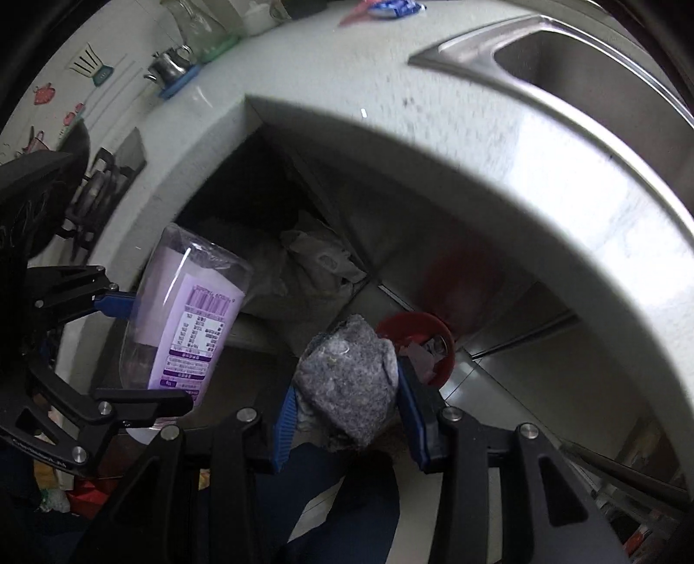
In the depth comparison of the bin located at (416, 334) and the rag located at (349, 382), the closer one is the rag.
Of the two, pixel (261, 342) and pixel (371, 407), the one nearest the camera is pixel (371, 407).
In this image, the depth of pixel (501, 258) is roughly 19.7 cm.
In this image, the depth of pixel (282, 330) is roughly 78.0 cm.
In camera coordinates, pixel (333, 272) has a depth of 72.6 cm.
